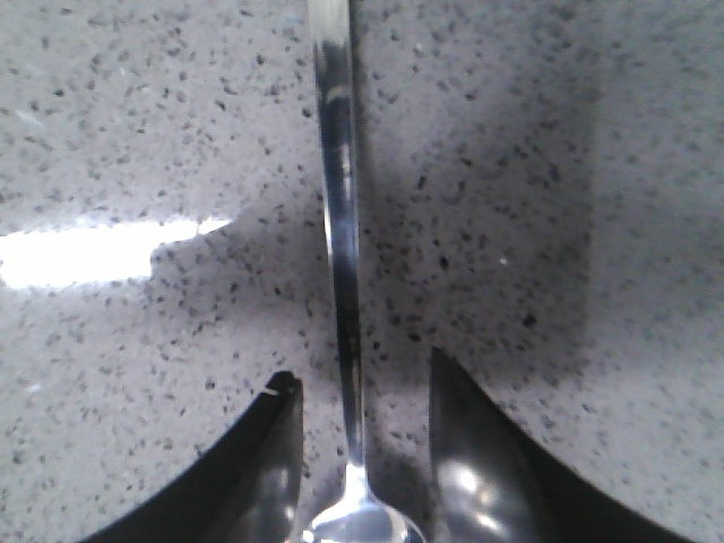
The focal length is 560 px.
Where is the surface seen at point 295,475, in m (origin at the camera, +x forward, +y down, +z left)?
(0.103, 0.040, 0.012)

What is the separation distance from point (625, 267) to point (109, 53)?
0.426 feet

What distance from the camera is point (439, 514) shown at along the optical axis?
0.515ft

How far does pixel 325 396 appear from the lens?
0.14 m

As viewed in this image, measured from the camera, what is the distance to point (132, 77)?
0.400 ft

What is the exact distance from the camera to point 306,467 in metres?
0.15

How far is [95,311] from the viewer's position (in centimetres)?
13.6

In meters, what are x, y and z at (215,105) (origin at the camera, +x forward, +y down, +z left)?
(0.124, -0.034, 0.032)

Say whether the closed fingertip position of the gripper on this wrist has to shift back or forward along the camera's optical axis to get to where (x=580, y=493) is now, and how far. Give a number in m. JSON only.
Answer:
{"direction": "back", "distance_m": 0.047}

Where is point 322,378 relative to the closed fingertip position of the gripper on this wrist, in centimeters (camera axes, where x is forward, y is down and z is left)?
(2.7, -0.1, 1.2)

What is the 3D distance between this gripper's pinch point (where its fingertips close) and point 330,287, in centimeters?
3.4

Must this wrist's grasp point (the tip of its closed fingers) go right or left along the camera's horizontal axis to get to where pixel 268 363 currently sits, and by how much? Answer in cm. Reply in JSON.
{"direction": "left", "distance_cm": 2.6}

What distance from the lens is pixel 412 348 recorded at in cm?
14.3

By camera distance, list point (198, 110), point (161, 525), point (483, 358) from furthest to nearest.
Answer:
point (483, 358), point (198, 110), point (161, 525)

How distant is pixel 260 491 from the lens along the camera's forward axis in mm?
76

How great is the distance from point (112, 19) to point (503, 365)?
122mm

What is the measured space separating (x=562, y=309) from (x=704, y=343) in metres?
0.04

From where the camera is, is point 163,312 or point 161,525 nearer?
point 161,525

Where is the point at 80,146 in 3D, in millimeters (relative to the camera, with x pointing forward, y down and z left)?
(125, -25, 62)

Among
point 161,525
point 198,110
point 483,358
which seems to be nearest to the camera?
point 161,525

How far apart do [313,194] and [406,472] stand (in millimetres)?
80

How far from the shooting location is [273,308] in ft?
0.45

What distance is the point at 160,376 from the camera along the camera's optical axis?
5.56 inches

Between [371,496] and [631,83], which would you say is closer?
[631,83]

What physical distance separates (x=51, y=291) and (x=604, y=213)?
0.440ft

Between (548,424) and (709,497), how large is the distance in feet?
0.18

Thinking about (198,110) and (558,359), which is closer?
(198,110)
